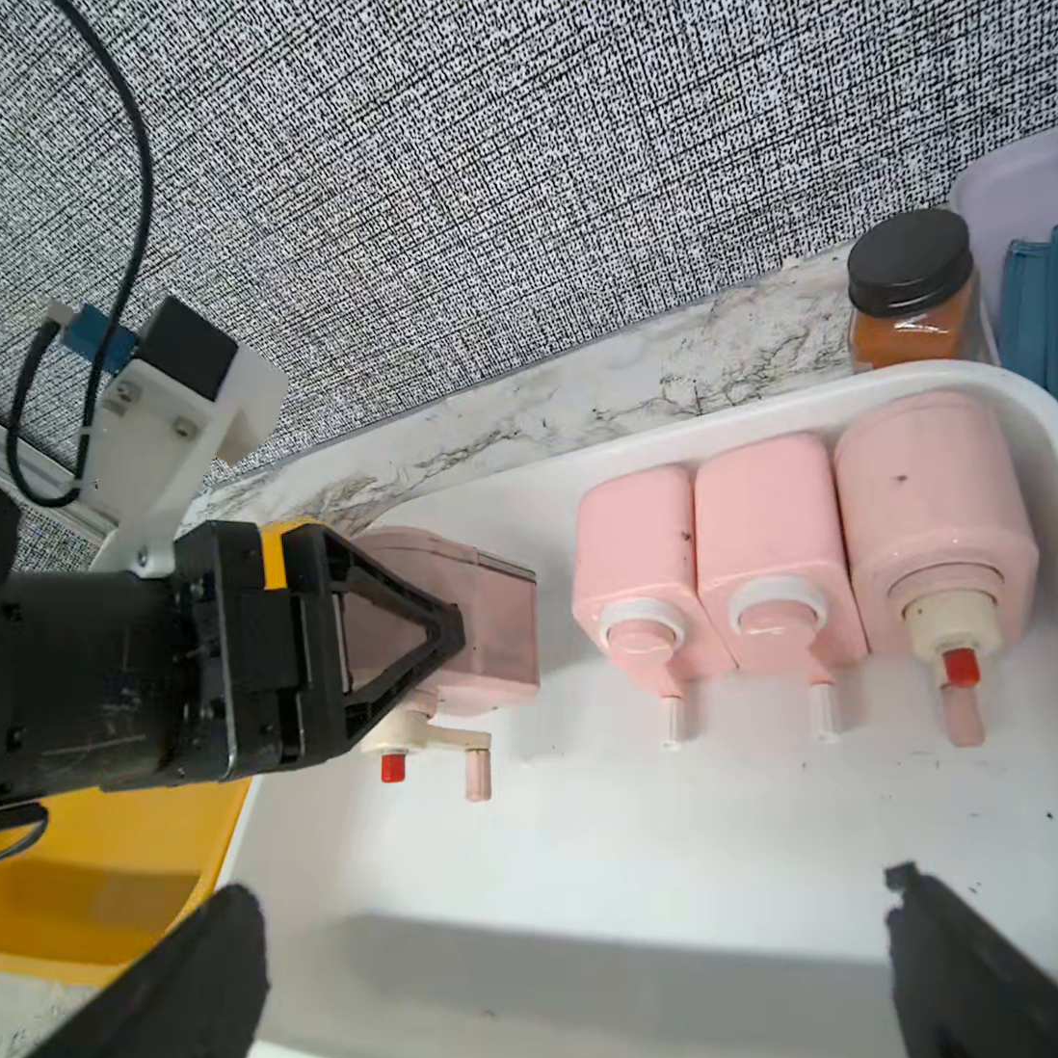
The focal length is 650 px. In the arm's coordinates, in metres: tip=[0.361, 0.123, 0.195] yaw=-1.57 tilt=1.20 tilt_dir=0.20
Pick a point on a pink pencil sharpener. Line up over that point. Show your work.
Pink pencil sharpener: at (773, 561)
Going straight down, the gripper lands at: (821, 1047)
Gap right in the picture ≈ 0.028 m (measured parallel to the ground, though from here the point appears left of the landing spot)
Gap up in the picture ≈ 0.130 m
Picture right, in the arm's axes = (cos(yaw), sin(yaw)) = (cos(-1.57), sin(-1.57)) = (0.001, -1.000)
Picture up, in the arm's axes = (-sin(yaw), cos(yaw)) = (1.000, 0.001)
Move = gap right × picture right + gap up × picture up = 0.028 × (0.001, -1.000) + 0.130 × (1.000, 0.001) = (0.130, -0.028) m
New position = tip + move = (0.361, 0.123) + (0.130, -0.028) = (0.491, 0.095) m
Length of the move = √(0.130² + (-0.028)²) = 0.133 m
Lined up to begin with (within 0.02 m)? 0.133 ≥ 0.02, so no
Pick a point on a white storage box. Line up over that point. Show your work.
White storage box: at (587, 963)
Going straight down, the gripper lands at: (821, 1047)
Gap right in the picture ≈ -0.089 m
Gap up in the picture ≈ 0.030 m
Picture right, in the arm's axes = (cos(yaw), sin(yaw)) = (cos(-1.57), sin(-1.57)) = (0.001, -1.000)
Picture up, in the arm's axes = (-sin(yaw), cos(yaw)) = (1.000, 0.001)
Move = gap right × picture right + gap up × picture up = -0.089 × (0.001, -1.000) + 0.030 × (1.000, 0.001) = (0.030, 0.089) m
New position = tip + move = (0.361, 0.123) + (0.030, 0.089) = (0.391, 0.212) m
Length of the move = √(0.030² + 0.089²) = 0.094 m
Lined up to begin with (within 0.02 m)? 0.094 ≥ 0.02, so no
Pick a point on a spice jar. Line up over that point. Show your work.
Spice jar: at (908, 264)
Going straight down, the gripper lands at: (821, 1047)
Gap right in the picture ≈ 0.103 m
Gap up in the picture ≈ 0.218 m
Picture right, in the arm's axes = (cos(yaw), sin(yaw)) = (cos(-1.57), sin(-1.57)) = (0.001, -1.000)
Picture up, in the arm's axes = (-sin(yaw), cos(yaw)) = (1.000, 0.001)
Move = gap right × picture right + gap up × picture up = 0.103 × (0.001, -1.000) + 0.218 × (1.000, 0.001) = (0.218, -0.103) m
New position = tip + move = (0.361, 0.123) + (0.218, -0.103) = (0.579, 0.020) m
Length of the move = √(0.218² + (-0.103)²) = 0.241 m
Lined up to begin with (within 0.02 m)? 0.241 ≥ 0.02, so no
